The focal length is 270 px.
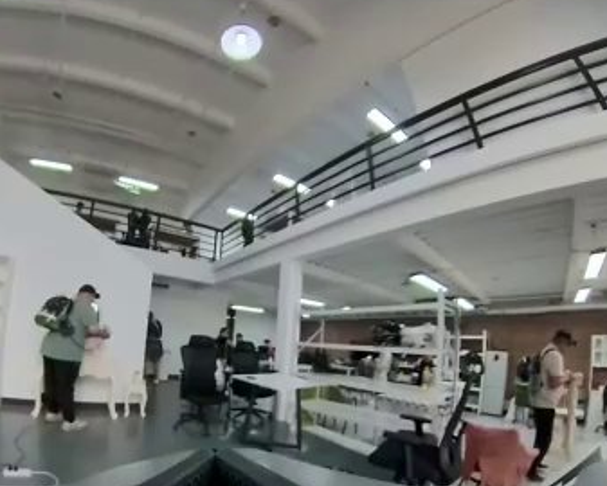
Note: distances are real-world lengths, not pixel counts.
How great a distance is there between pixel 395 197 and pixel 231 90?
4.31 metres

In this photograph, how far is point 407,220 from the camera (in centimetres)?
300.7

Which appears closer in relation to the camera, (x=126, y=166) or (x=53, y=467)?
(x=53, y=467)

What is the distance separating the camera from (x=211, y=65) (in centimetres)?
485.6

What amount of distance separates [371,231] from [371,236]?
61mm

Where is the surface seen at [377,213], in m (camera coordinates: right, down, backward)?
(0.820, -0.338, -3.246)

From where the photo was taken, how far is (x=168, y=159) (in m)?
6.86

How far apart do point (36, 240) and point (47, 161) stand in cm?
498.4

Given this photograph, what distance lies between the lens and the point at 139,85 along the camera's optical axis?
15.482 feet

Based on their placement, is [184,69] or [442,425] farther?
[184,69]

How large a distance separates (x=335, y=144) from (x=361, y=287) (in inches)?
136.33

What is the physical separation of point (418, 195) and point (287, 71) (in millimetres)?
3779

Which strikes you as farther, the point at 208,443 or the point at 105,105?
the point at 105,105

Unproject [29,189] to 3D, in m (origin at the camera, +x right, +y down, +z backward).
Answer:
(-3.268, -0.937, -2.373)

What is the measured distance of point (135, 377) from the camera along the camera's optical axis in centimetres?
257.4

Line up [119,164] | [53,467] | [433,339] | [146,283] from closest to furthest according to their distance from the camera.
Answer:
[53,467] < [433,339] < [146,283] < [119,164]

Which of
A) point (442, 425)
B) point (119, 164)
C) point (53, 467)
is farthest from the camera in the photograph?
point (119, 164)

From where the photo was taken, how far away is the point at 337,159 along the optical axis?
160.17 inches

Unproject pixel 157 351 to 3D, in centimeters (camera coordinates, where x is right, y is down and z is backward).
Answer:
(-275.7, 206.5, -443.6)

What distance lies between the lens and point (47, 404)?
161.7cm

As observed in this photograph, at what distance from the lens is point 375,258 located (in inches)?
177.67

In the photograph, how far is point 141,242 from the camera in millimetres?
4741

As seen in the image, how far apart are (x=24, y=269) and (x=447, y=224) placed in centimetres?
476.6
